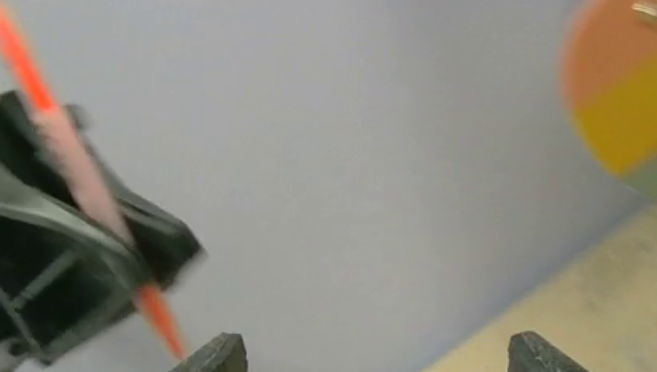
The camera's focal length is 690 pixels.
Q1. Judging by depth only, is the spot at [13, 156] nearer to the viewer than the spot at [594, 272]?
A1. yep

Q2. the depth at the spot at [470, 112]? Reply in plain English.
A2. Approximately 825 millimeters.

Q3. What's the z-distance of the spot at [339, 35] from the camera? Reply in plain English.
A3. Depth: 817 millimeters.

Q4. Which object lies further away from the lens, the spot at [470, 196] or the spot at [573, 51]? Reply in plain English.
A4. The spot at [470, 196] is deeper.

